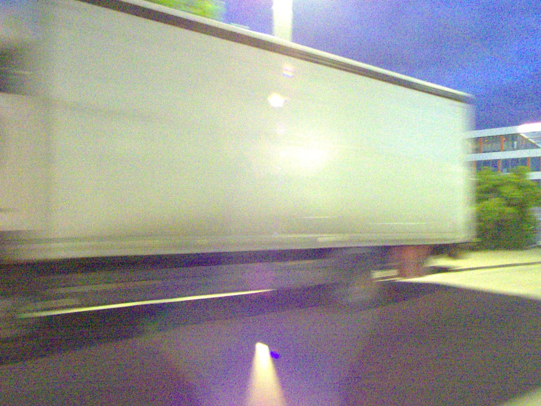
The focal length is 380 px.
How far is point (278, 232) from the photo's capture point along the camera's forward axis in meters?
5.30

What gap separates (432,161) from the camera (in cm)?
695

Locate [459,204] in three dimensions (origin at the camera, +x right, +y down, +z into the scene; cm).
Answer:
(366, 2, 731)

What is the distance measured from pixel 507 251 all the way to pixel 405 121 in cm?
1235

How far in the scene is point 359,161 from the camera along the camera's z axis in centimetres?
606

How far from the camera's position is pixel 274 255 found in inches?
210

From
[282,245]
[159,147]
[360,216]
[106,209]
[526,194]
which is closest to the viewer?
[106,209]

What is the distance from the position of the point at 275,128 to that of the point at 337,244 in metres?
1.94

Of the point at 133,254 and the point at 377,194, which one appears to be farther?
the point at 377,194

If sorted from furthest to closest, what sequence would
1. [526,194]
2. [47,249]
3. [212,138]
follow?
[526,194]
[212,138]
[47,249]

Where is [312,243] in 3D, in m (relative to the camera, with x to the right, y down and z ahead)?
(0.62, 0.57, 5.59)

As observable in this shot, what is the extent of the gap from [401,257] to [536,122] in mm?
68470

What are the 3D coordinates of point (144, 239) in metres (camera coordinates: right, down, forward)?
(-1.44, 0.41, 4.43)

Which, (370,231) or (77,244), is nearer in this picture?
(77,244)

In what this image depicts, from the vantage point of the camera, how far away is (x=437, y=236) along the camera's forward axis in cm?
691

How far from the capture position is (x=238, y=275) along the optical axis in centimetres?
507

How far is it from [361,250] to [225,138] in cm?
281

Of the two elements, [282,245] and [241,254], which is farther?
[282,245]

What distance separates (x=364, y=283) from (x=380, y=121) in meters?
2.61

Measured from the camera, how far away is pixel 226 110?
5.04 m

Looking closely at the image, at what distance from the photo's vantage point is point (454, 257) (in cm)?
750

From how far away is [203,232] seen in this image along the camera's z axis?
4797 millimetres

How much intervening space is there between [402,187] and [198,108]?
3.73 meters
